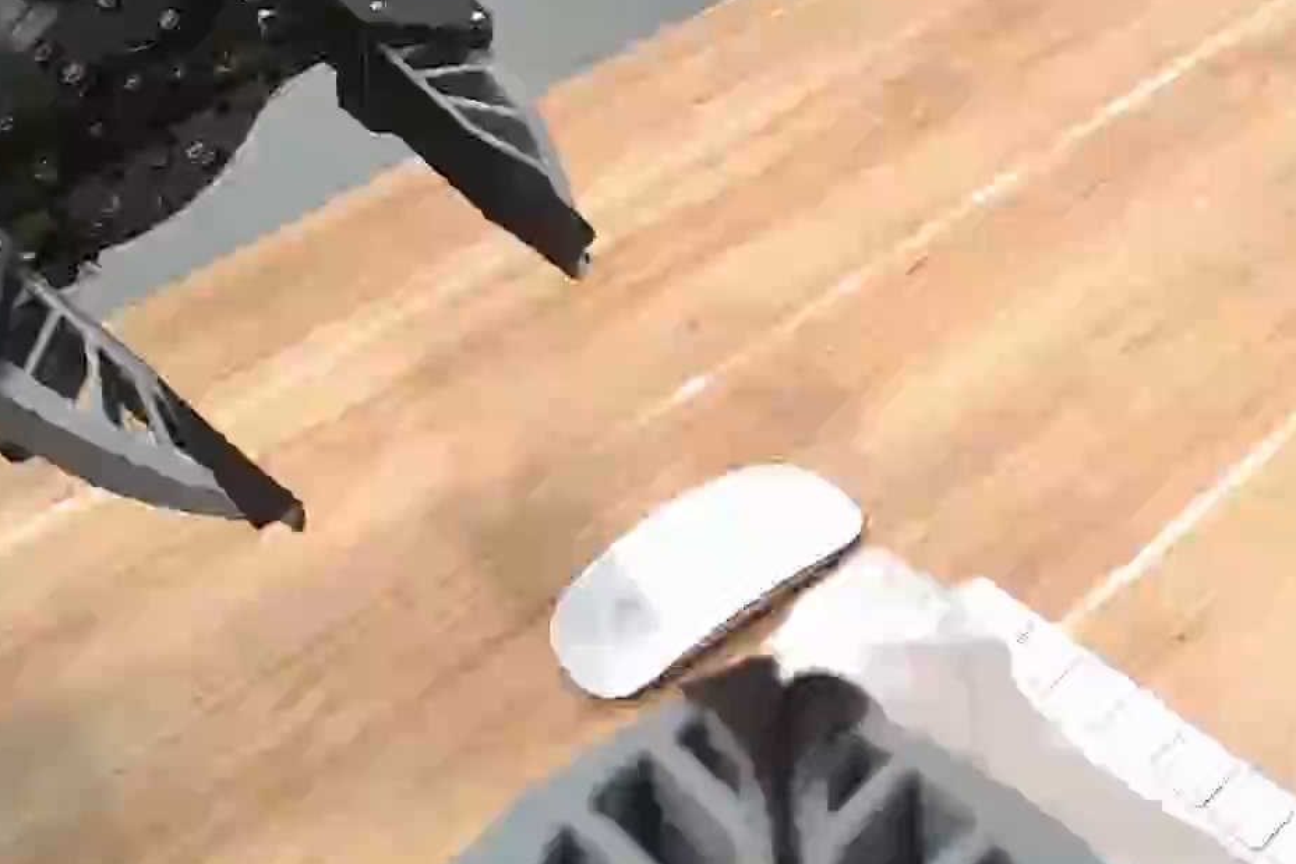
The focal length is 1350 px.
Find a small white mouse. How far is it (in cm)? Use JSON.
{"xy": [701, 561], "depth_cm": 45.1}
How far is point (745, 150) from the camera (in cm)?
70.8
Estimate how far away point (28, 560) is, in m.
0.55
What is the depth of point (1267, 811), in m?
0.35
